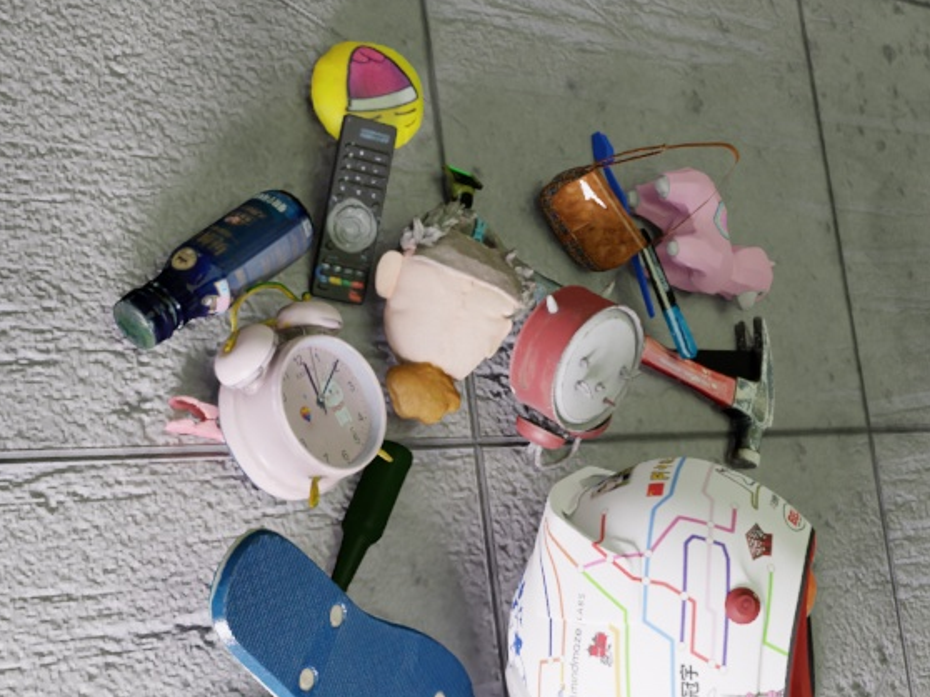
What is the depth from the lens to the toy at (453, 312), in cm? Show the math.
Opposite edges: (514, 254), (397, 416)
Real span parallel to the image plane: about 15.4 cm
Span in the image = sqrt((514 - 397)^2 + (416 - 254)^2) = 200 px
Focal length: about 1530 px
Distance from the camera = focal length * real span / span in the image = 1530 * 15.4 / 200 = 117.8 cm
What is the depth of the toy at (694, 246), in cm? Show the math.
Opposite edges: (651, 178), (748, 308)
Real span parallel to the image plane: about 14.9 cm
Span in the image = sqrt((748 - 651)^2 + (308 - 178)^2) = 162 px
Distance from the camera = focal length * real span / span in the image = 1530 * 14.9 / 162 = 140.7 cm
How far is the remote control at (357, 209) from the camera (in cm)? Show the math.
Opposite edges: (373, 120), (337, 302)
Real span parallel to the image plane: about 14.2 cm
Span in the image = sqrt((373 - 337)^2 + (302 - 120)^2) = 186 px
Distance from the camera = focal length * real span / span in the image = 1530 * 14.2 / 186 = 116.8 cm
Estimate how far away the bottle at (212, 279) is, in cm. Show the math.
Opposite edges: (124, 335), (304, 206)
Real span parallel to the image plane: about 15.6 cm
Span in the image = sqrt((304 - 124)^2 + (335 - 206)^2) = 221 px
Distance from the camera = focal length * real span / span in the image = 1530 * 15.6 / 221 = 108.0 cm
